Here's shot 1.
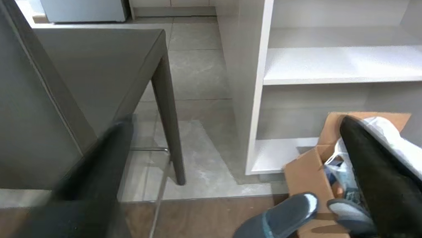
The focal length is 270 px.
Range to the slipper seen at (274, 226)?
0.669 metres.
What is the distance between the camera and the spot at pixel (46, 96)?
0.227 metres.
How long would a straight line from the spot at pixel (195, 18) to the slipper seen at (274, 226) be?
1.861 metres.
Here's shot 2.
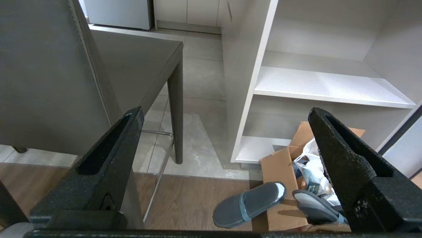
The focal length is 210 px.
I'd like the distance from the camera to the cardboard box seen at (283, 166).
0.735 metres.
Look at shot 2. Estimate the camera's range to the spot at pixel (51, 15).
0.179 metres.
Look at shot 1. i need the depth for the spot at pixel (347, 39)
0.791 metres.
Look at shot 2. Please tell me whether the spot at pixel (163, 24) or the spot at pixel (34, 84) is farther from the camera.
The spot at pixel (163, 24).
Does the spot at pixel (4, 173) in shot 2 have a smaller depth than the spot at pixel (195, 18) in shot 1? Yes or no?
Yes.
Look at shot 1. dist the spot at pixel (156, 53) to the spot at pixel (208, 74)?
0.984 metres.
